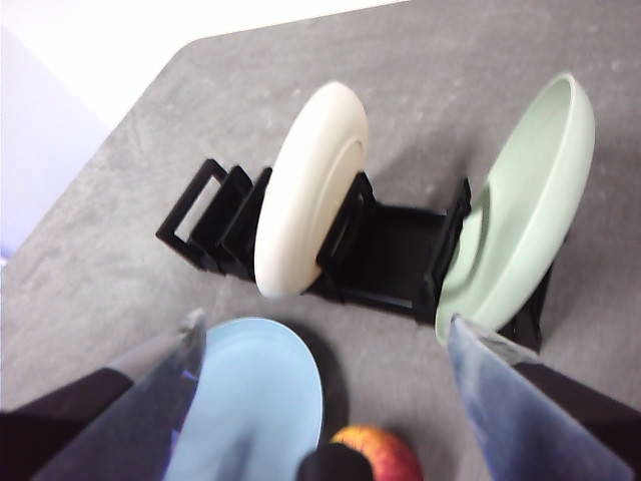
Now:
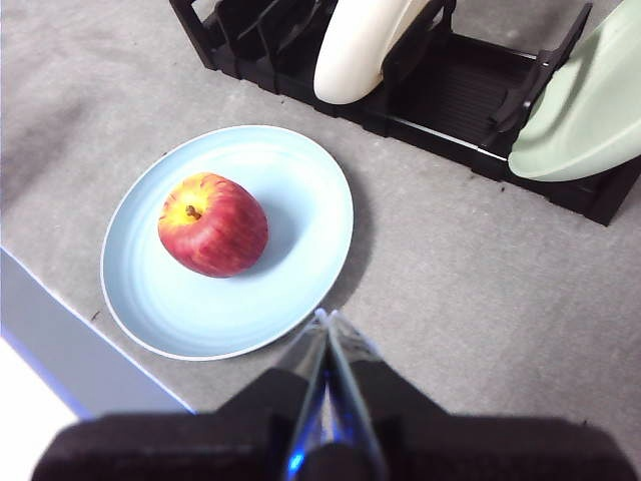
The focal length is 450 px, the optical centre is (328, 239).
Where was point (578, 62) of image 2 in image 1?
[480, 211]
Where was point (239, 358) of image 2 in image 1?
out of view
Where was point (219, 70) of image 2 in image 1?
[208, 271]
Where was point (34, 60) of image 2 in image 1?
[68, 291]
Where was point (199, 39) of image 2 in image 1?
[187, 254]
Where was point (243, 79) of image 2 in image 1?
[227, 274]
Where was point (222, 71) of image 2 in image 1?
[210, 271]
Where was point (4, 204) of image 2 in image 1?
hidden
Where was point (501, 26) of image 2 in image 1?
[420, 184]
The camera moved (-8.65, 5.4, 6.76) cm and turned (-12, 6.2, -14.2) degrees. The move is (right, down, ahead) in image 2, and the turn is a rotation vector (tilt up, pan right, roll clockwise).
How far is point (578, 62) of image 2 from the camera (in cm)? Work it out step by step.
Same point in image 1: (480, 211)
Lens distortion: small
With the camera's turn undone = (480, 211) rotated by (12, -6.2, 14.2) degrees = (445, 150)
Disparity in x = 445 − 578 = -133 px
Pixels from centre = 445 − 328 = 117 px
Depth = (focal length × move right − pixels from centre × move ahead) ÷ disparity = (450 × (-8.65) − 117 × 6.76) ÷ (-133) = (-3892.5 − 790.92) ÷ (-133) = -4683.42 ÷ (-133) = 35.2 cm
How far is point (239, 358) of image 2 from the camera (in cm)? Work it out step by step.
Same point in image 1: out of view, so can't triangulate
Depth ≈ 32.2 cm
